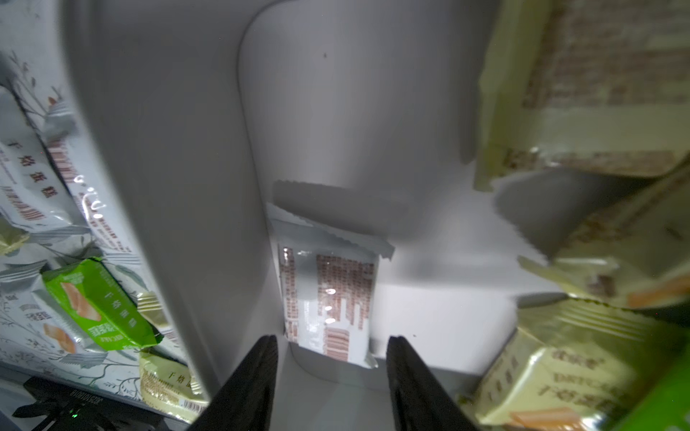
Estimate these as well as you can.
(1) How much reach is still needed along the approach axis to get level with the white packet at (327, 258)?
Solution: Estimated 1.4cm.
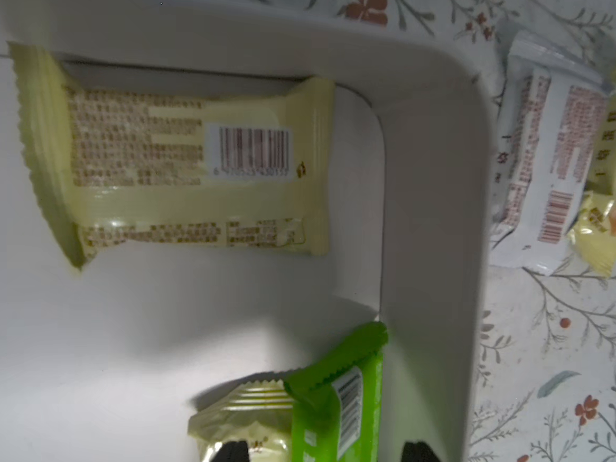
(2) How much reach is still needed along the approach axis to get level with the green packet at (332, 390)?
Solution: Estimated 2.0cm.
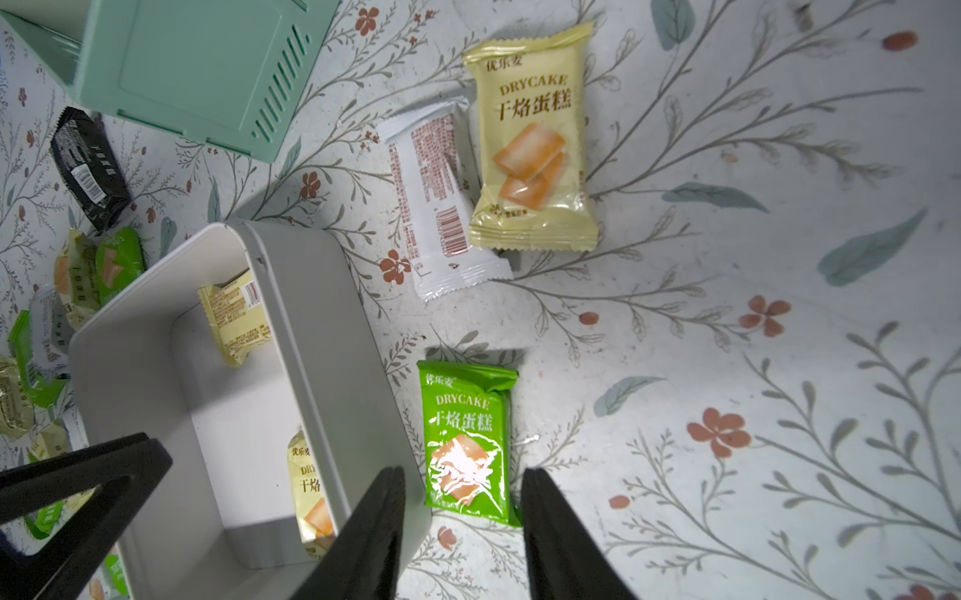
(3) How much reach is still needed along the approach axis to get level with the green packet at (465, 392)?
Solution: Estimated 6.4cm.
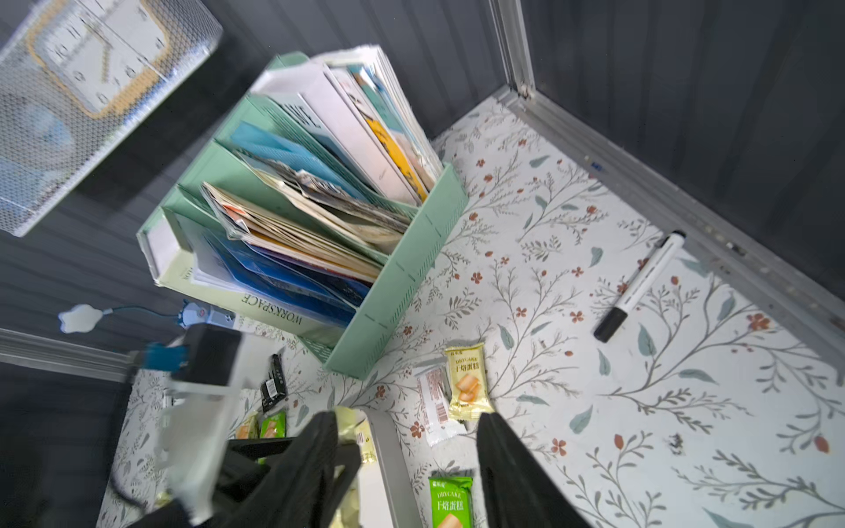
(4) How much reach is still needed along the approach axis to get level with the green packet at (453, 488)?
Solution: Estimated 12.4cm.
